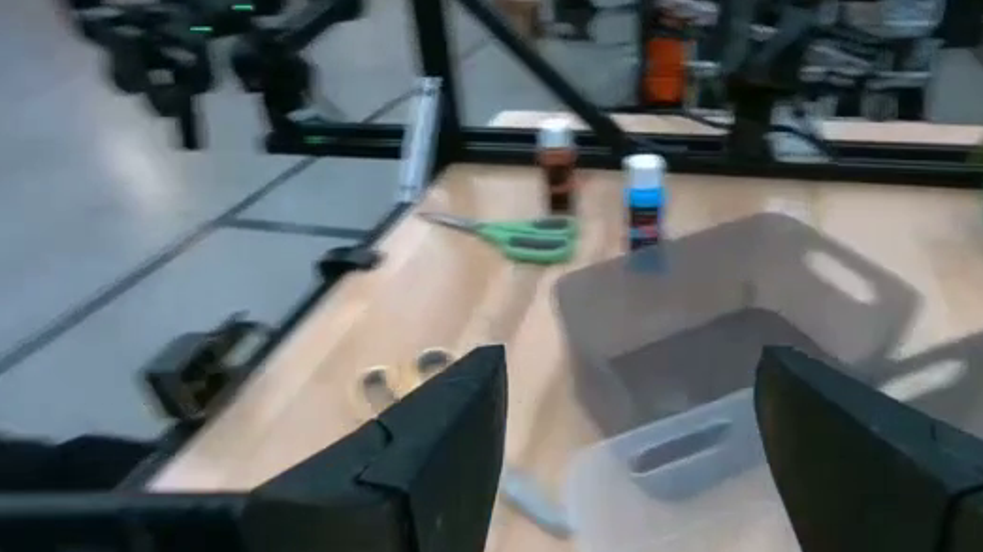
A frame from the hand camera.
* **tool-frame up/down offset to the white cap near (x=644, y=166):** 4.7 cm down
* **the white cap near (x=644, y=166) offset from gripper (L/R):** 5.4 cm right
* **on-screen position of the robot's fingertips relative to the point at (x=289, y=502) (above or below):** above
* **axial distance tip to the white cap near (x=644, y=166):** 40.7 cm
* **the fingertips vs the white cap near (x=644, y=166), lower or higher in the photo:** lower
